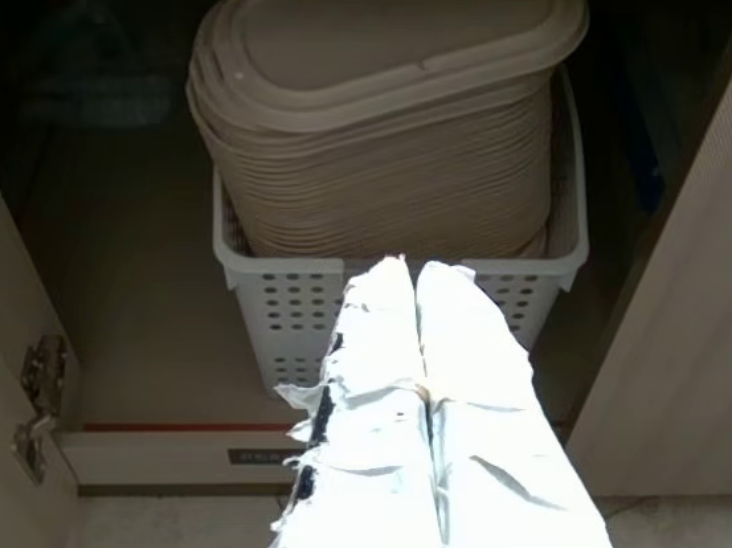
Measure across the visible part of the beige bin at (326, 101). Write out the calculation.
Real span: about 23.0 cm
Edge pixels: (189, 101), (549, 101)
Apparent span = 549 - 189 = 360 px
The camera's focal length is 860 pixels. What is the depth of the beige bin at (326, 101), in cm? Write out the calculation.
Distance = focal length * real span / apparent span = 860 * 23.0 / 360 = 54.9 cm
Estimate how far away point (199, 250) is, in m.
0.853
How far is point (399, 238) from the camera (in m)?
0.608
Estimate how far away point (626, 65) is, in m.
0.659
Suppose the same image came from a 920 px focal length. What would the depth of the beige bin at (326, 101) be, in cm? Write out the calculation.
Distance = focal length * real span / apparent span = 920 * 23.0 / 360 = 58.8 cm
